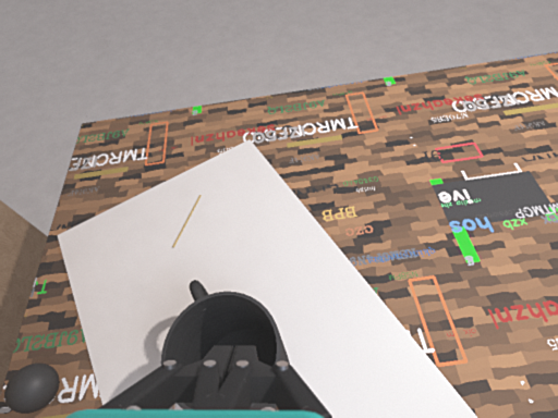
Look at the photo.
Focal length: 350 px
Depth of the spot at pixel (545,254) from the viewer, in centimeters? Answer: I'd say 38.1 cm.
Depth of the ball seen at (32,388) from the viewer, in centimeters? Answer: I'd say 31.7 cm.
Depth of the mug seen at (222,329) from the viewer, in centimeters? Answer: I'd say 34.3 cm.
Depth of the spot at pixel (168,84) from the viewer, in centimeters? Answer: I'd say 171.6 cm.
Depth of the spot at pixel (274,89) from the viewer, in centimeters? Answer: I'd say 161.7 cm.
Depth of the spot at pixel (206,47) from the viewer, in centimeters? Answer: I'd say 186.5 cm.
